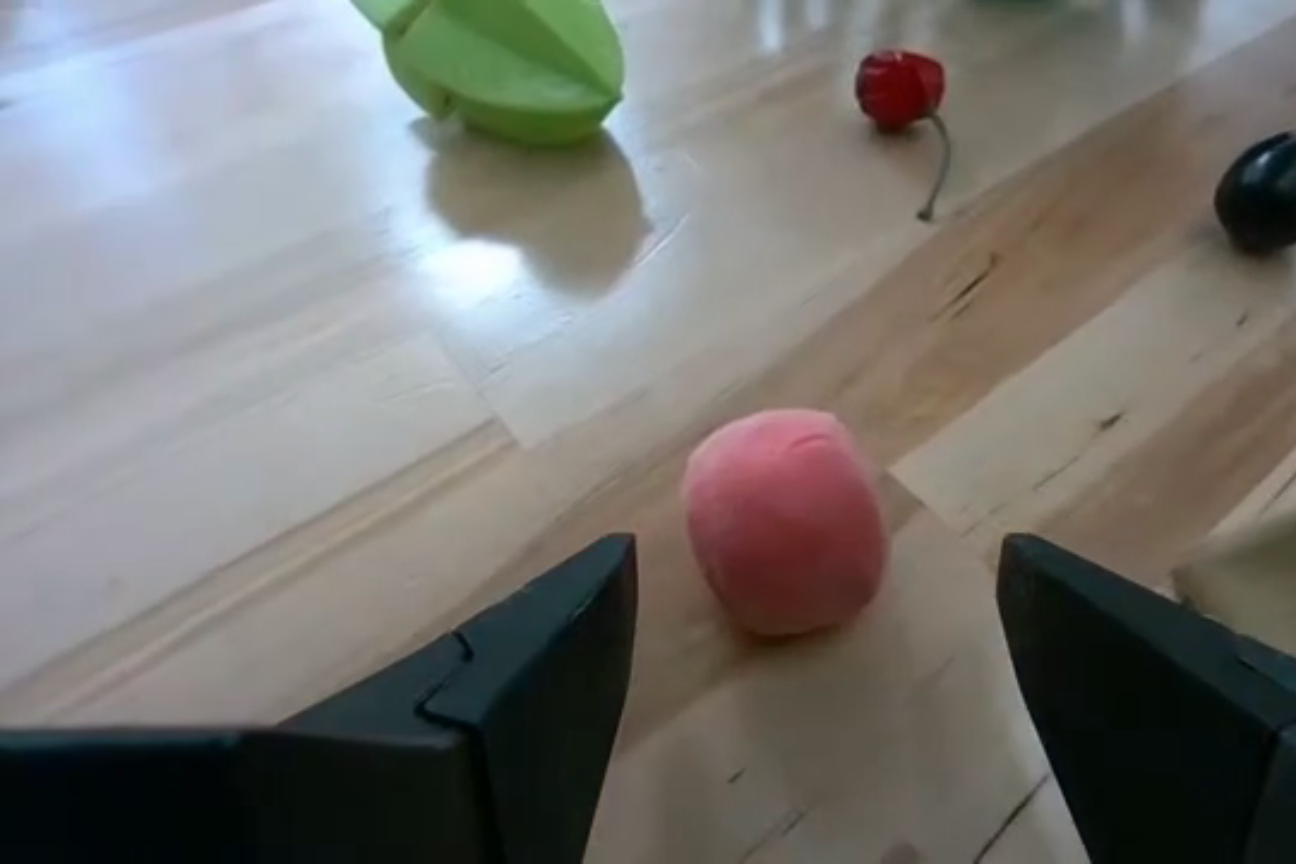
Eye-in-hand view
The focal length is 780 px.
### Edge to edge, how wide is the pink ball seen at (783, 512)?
The estimated width of the pink ball seen at (783, 512) is 26 millimetres.

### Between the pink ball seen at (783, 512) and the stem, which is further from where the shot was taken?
In terms of distance to the camera, between the stem and the pink ball seen at (783, 512) the larger belongs to the stem.

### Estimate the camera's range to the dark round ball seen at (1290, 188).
From the lens, the dark round ball seen at (1290, 188) is about 161 millimetres away.

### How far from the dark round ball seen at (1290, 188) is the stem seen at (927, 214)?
From the stem seen at (927, 214) to the dark round ball seen at (1290, 188) it is 75 millimetres.

